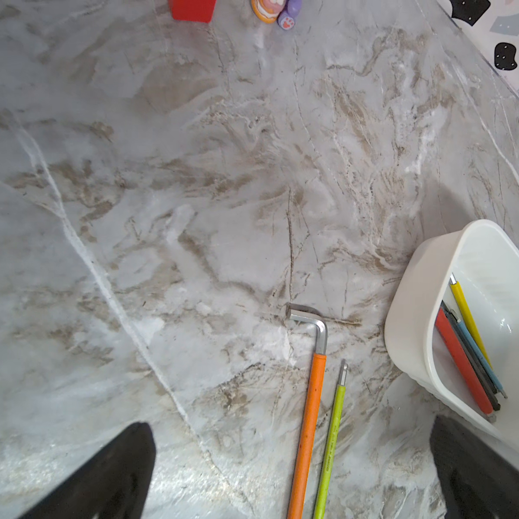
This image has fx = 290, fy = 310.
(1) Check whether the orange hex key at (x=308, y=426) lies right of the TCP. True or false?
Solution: true
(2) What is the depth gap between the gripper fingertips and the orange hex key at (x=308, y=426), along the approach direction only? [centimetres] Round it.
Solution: approximately 10 centimetres
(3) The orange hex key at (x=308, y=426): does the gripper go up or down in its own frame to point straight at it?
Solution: down
